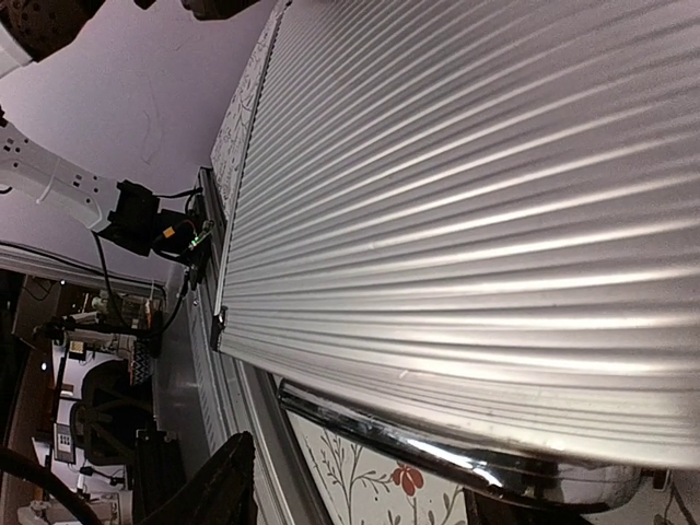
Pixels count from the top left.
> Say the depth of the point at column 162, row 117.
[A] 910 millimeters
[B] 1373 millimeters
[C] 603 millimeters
[C]
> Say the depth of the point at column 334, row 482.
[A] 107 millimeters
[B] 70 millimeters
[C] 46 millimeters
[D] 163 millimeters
[D]
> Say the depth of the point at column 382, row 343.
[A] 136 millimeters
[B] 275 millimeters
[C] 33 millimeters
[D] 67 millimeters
[D]
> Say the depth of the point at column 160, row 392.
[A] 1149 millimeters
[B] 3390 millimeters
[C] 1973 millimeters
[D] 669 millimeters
[D]
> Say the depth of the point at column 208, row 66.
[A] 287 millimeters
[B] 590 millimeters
[B]
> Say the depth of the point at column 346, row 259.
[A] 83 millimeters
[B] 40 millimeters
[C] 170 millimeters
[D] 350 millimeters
[A]
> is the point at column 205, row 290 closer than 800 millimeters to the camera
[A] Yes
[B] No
[A]
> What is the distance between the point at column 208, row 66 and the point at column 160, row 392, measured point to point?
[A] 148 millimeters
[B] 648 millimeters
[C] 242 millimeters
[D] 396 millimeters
[B]
